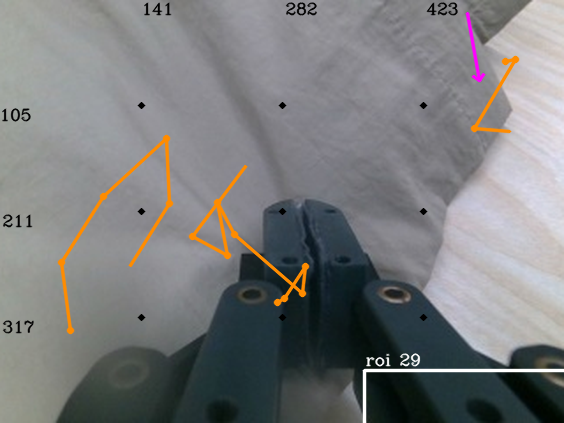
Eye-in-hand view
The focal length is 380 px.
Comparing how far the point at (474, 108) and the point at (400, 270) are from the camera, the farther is the point at (474, 108).
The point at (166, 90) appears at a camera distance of six inches.
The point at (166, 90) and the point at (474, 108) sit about five inches from each other.
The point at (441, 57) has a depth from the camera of six inches.
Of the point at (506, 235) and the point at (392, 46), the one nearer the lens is the point at (506, 235).
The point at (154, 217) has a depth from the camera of five inches.
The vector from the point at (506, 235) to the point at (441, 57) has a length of three inches.
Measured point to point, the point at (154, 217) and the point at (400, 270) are three inches apart.
